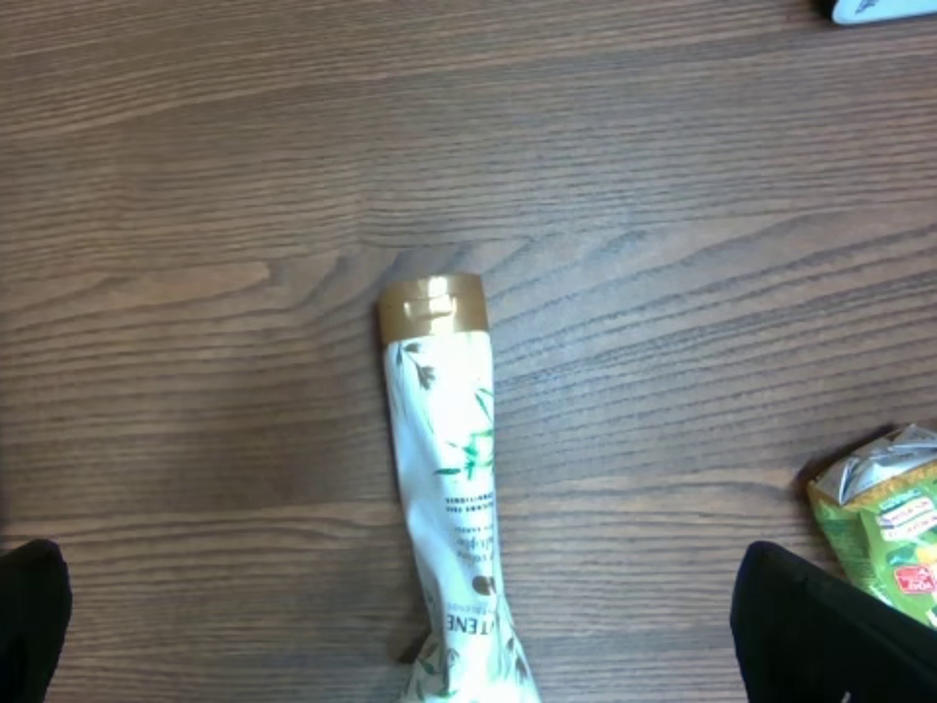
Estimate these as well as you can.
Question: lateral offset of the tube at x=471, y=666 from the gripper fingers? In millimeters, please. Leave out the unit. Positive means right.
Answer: 33

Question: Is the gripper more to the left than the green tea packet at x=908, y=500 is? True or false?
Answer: true

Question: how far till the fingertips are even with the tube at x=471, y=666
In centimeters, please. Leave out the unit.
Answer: 10.0

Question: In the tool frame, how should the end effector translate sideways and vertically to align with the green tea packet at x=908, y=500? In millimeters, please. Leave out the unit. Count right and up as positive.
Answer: [216, -97]

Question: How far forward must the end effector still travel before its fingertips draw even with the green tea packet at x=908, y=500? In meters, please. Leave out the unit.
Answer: 0.137

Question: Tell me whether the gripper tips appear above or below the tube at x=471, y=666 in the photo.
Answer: above

